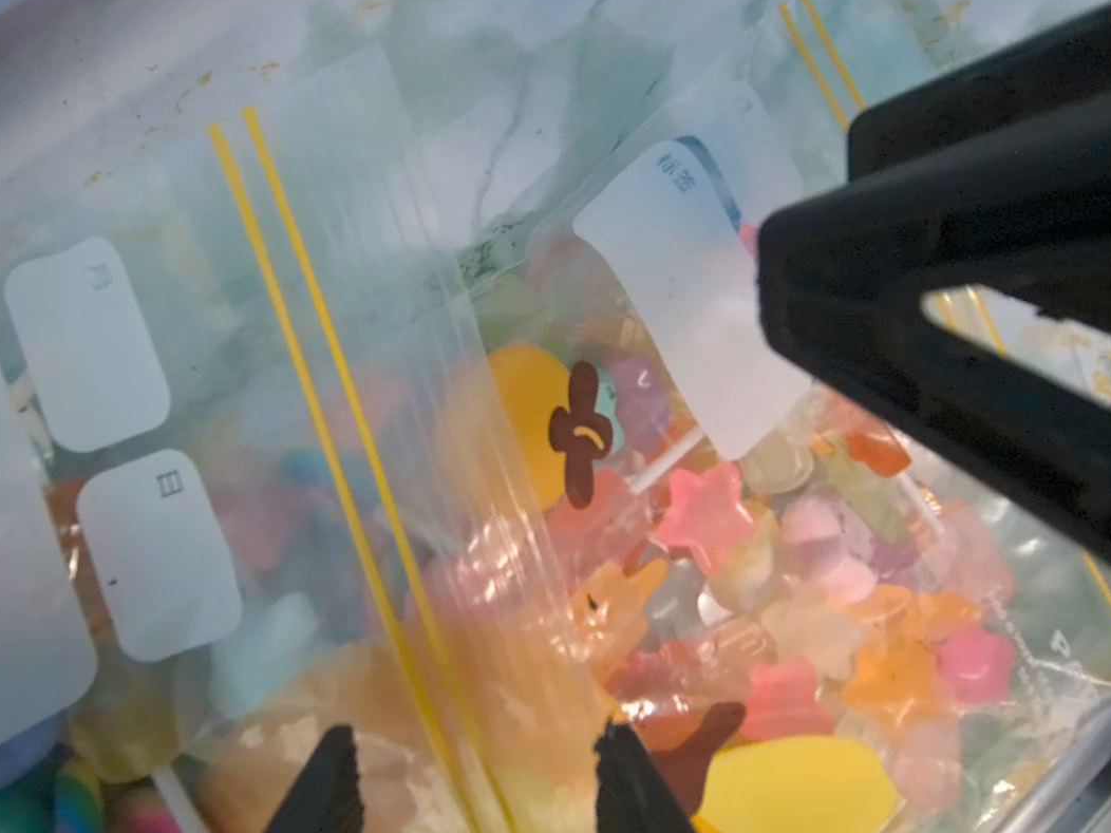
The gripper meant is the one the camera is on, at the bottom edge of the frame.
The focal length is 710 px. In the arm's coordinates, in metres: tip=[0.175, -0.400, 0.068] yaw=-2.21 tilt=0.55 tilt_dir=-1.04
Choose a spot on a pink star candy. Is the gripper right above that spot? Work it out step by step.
Pink star candy: pixel (710, 523)
Where the gripper would land: (434, 695)
Error right in the image ≈ 0.060 m
Error up in the image ≈ 0.021 m
Image right, in the arm's axes = (cos(yaw), sin(yaw)) = (cos(-2.21), sin(-2.21)) = (-0.597, -0.803)
Image up, in the arm's axes = (-sin(yaw), cos(yaw)) = (0.803, -0.597)
Move = error right · image right + error up · image up = 0.060 · (-0.597, -0.803) + 0.021 · (0.803, -0.597) = (-0.019, -0.061) m
Goal = tip + move = (0.175, -0.400) + (-0.019, -0.061) = (0.156, -0.461) m
Length of the move = √((-0.019)² + (-0.061)²) = 0.064 m
Lined up (within 0.02 m)? 0.064 ≥ 0.02, so no
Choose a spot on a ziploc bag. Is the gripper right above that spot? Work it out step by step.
Ziploc bag: pixel (850, 642)
Where the gripper would land: (434, 695)
Error right in the image ≈ 0.095 m
Error up in the image ≈ -0.005 m (measured in the arm's xy plane; from this camera angle, the point appears above the landing spot)
Image right, in the arm's axes = (cos(yaw), sin(yaw)) = (cos(-2.21), sin(-2.21)) = (-0.597, -0.803)
Image up, in the arm's axes = (-sin(yaw), cos(yaw)) = (0.803, -0.597)
Move = error right · image right + error up · image up = 0.095 · (-0.597, -0.803) + (-0.005) · (0.803, -0.597) = (-0.061, -0.073) m
Goal = tip + move = (0.175, -0.400) + (-0.061, -0.073) = (0.114, -0.473) m
Length of the move = √((-0.061)² + (-0.073)²) = 0.095 m
Lined up (within 0.02 m)? 0.095 ≥ 0.02, so no
